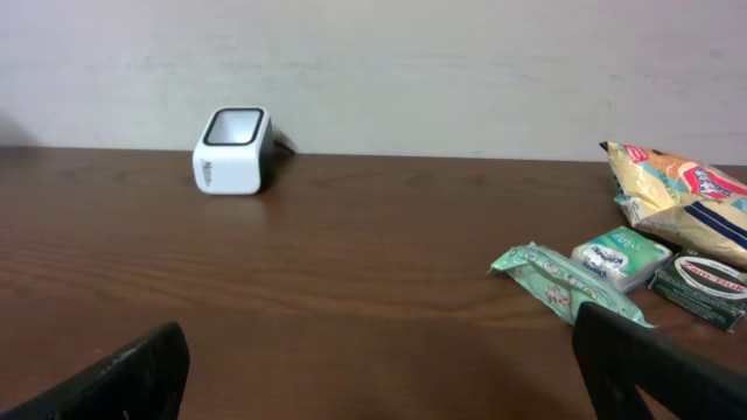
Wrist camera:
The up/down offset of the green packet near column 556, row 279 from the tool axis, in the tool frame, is 10.6 cm down.
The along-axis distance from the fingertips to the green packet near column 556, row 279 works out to 18.1 cm.
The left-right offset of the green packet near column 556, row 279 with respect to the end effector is 14.8 cm to the right.
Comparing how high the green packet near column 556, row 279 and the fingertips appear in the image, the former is higher.
